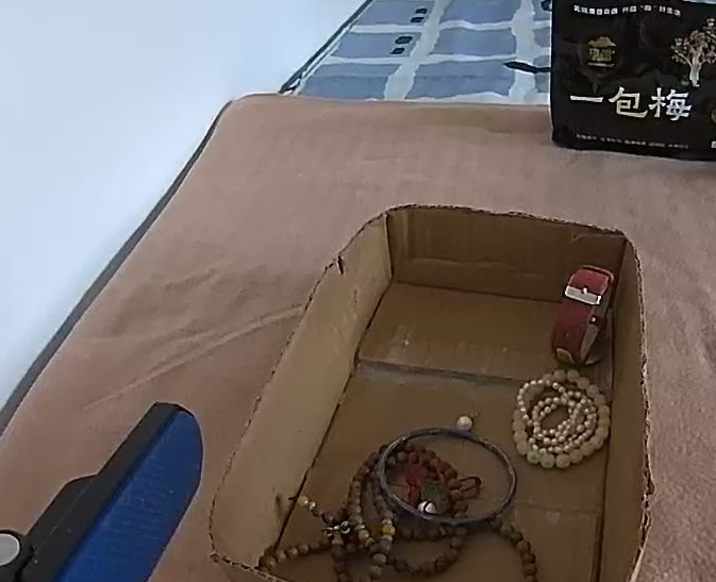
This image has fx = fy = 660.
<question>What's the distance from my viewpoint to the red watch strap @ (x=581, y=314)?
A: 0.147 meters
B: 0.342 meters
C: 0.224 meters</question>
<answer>B: 0.342 meters</answer>
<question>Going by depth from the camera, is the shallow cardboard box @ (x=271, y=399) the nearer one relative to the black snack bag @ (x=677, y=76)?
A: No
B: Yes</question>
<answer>B: Yes</answer>
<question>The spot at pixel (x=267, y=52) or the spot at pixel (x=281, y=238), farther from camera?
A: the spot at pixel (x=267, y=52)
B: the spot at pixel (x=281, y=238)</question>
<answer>A: the spot at pixel (x=267, y=52)</answer>
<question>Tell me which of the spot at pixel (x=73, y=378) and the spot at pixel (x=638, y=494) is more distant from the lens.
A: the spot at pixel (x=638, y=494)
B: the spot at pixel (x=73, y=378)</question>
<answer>B: the spot at pixel (x=73, y=378)</answer>
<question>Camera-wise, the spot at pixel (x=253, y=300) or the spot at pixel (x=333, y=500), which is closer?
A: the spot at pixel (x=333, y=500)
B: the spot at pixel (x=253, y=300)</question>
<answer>A: the spot at pixel (x=333, y=500)</answer>
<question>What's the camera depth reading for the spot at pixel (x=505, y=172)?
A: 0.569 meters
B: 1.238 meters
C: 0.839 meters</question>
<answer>A: 0.569 meters</answer>
